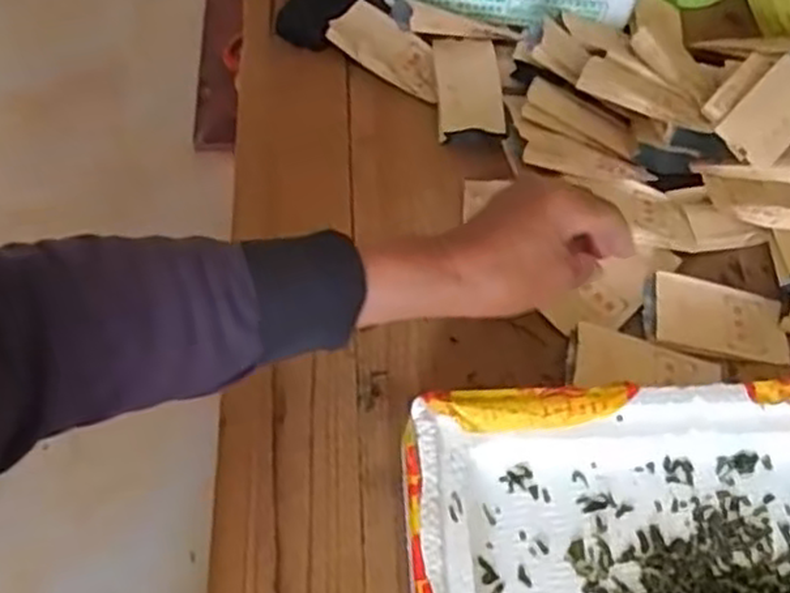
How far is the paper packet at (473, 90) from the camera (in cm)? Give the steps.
Edges: (463, 39), (472, 130)
True size ≈ 7.4 cm
Size in pixels = sqrt((472 - 463)^2 + (130 - 39)^2) = 91 px
Focal length ≈ 820 px
Depth = focal length * true size / size in pixels = 820 * 7.4 / 91 = 66.7 cm
